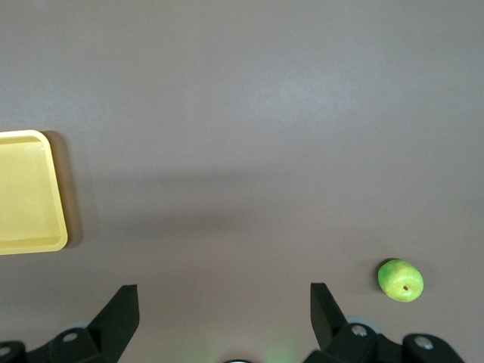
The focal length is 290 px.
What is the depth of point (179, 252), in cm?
65.8
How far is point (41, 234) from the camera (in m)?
0.67
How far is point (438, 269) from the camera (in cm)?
63.5
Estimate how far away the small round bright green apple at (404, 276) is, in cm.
58.8
